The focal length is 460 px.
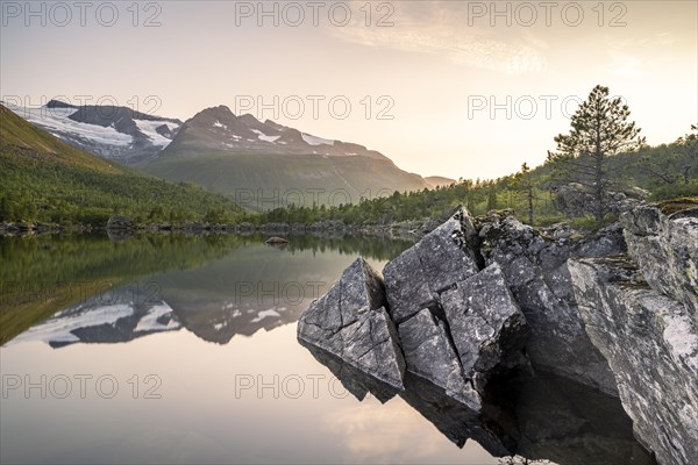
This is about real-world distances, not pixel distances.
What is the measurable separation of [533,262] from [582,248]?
237 cm

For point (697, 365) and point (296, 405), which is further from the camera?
point (296, 405)

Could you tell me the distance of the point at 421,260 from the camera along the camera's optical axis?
25703 mm

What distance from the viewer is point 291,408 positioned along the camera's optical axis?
18.6 metres

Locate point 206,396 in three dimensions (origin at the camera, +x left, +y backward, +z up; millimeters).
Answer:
(5965, -19281, -6890)

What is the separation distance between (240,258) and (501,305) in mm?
63471

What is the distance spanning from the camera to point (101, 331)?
97.1ft

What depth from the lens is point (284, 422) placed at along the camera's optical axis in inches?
674

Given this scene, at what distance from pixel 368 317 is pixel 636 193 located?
45.9 m

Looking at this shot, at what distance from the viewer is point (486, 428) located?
55.4 ft

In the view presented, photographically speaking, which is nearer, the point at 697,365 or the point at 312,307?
the point at 697,365

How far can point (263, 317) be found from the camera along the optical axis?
34719 millimetres

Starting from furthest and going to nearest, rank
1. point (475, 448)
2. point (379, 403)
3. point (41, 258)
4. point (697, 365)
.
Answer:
point (41, 258) → point (379, 403) → point (475, 448) → point (697, 365)

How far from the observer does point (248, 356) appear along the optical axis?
25719mm

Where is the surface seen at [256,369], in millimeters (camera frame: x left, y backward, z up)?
(4740, -23609, -7005)

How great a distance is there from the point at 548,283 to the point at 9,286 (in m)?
46.6

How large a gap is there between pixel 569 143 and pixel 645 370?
29.5 metres

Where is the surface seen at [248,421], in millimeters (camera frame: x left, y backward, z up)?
(3700, -16938, -6950)

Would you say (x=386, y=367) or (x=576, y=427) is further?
(x=386, y=367)

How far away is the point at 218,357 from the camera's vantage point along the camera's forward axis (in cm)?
2509

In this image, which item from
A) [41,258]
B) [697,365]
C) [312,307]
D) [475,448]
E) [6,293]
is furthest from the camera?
[41,258]

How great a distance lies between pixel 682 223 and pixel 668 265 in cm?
165

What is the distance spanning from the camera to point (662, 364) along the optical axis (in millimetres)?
12617
